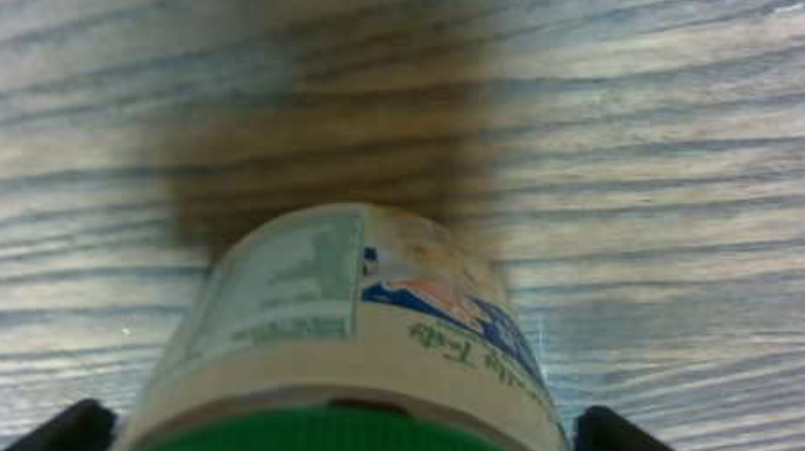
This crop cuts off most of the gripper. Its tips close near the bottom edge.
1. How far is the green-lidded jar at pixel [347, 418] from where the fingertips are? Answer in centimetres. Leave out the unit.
3.7
